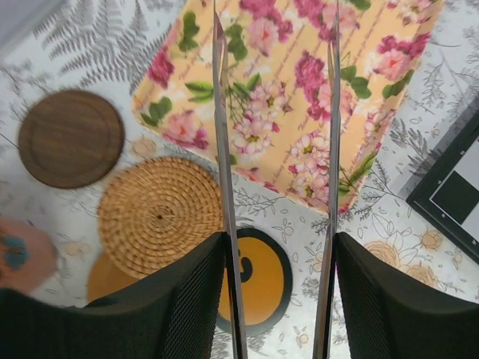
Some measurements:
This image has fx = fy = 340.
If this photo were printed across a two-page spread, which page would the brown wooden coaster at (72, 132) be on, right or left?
Left.
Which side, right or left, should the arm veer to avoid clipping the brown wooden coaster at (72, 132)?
Right.
